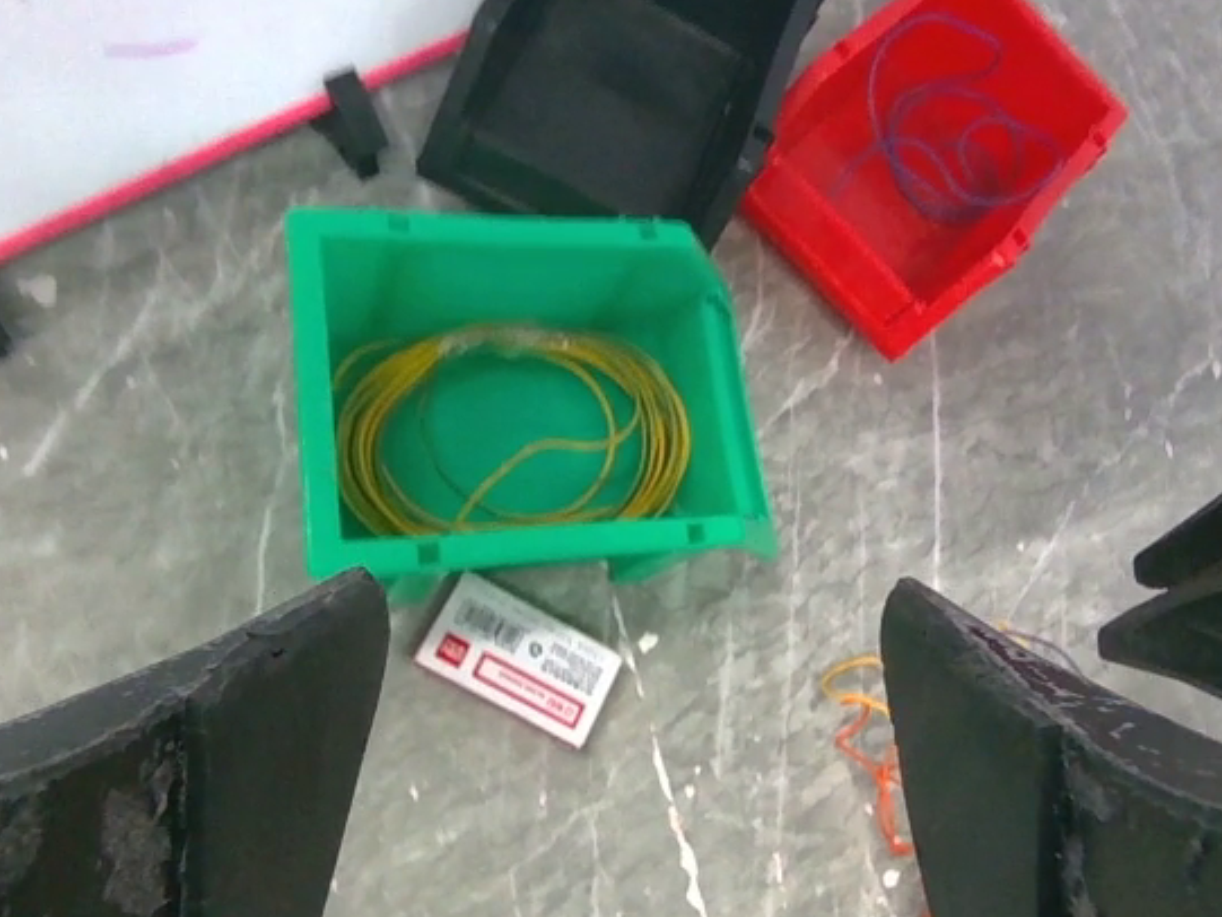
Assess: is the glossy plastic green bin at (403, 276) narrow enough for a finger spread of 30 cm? Yes
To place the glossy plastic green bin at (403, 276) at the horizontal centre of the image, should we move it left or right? Right
